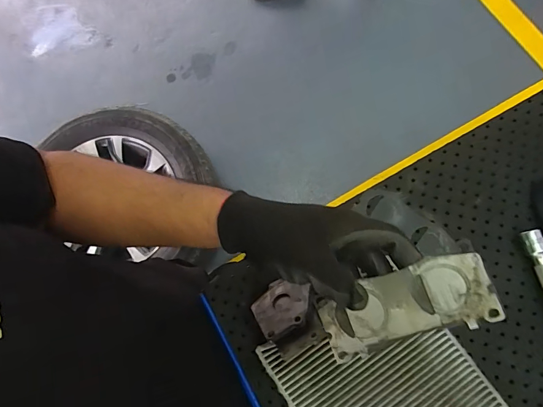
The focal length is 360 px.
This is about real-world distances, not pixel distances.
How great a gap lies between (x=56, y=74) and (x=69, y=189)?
65.93 inches

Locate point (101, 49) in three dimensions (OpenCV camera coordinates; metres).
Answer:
(-0.817, -0.740, 1.667)

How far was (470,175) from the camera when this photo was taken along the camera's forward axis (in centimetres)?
47.4

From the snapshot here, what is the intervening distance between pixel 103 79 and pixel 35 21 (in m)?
0.547

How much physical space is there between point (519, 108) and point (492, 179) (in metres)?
0.109

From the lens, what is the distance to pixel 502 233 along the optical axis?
455 mm

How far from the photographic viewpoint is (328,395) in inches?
15.19

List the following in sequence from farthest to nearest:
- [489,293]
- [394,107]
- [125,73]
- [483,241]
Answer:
[394,107], [125,73], [483,241], [489,293]

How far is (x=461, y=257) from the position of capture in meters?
0.290

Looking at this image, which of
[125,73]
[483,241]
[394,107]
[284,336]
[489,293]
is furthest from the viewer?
[394,107]

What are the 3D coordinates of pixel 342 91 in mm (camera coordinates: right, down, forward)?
(361, -581, 1864)

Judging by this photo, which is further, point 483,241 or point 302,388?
point 483,241

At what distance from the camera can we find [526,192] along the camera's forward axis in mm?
467

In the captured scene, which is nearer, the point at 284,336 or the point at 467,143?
the point at 284,336

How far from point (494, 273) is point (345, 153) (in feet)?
4.975

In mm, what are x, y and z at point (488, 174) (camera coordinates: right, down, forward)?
(278, -37, 476)

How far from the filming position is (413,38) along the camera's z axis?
176.0cm

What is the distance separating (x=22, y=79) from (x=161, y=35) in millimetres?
701

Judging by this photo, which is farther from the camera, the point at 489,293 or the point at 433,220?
the point at 433,220

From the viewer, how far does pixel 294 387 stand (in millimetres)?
388

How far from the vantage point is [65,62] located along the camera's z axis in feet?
5.396

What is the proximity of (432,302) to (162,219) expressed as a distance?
23.9cm

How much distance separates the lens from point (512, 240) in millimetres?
453
